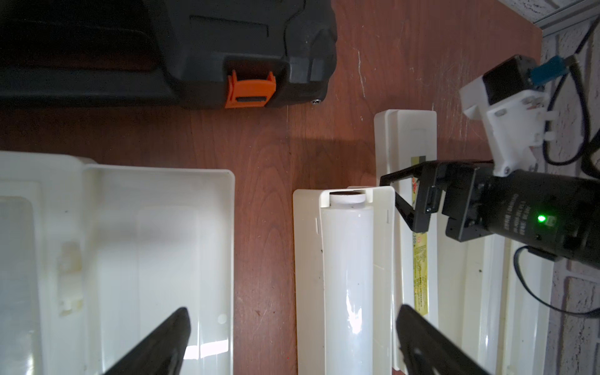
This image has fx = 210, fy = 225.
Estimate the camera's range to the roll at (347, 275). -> 19.3 cm
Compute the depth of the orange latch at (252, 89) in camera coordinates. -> 15.5 cm
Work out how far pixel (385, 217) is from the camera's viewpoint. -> 20.9 cm
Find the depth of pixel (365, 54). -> 26.8 cm
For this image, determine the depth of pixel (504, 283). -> 29.3 cm
